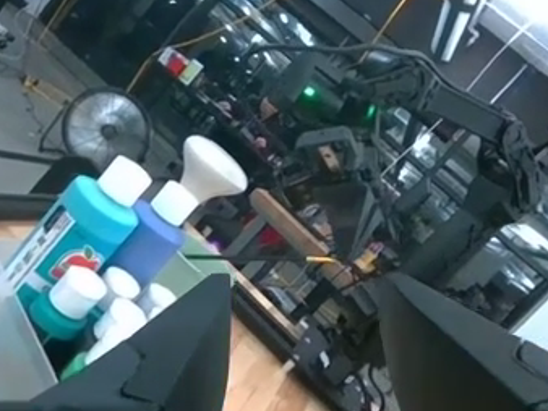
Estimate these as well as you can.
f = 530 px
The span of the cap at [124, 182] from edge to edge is 0.028 m.
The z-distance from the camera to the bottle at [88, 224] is 0.323 m.
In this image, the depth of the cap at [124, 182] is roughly 0.334 m.
